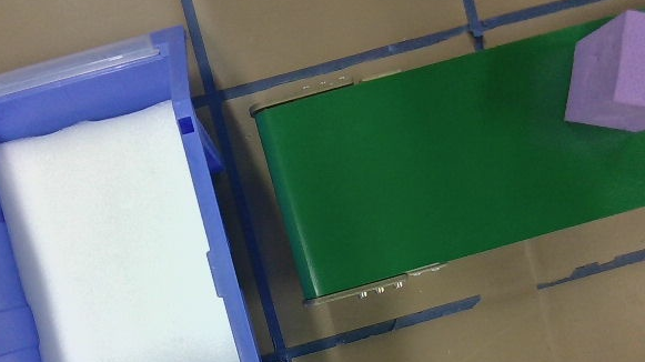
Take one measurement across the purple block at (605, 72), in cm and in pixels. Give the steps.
True size: about 7.0 cm
Edge pixels: (605, 24), (605, 126)
Apparent size = 126 - 24 = 102 px
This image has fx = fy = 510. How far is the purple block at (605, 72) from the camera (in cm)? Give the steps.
Depth = focal length * true size / apparent size = 510 * 7.0 / 102 = 35.0 cm
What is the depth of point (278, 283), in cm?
46.0
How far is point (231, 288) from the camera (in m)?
0.33
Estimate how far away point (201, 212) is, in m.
0.32
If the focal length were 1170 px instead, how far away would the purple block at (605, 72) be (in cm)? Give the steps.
Depth = focal length * true size / apparent size = 1170 * 7.0 / 102 = 80.3 cm
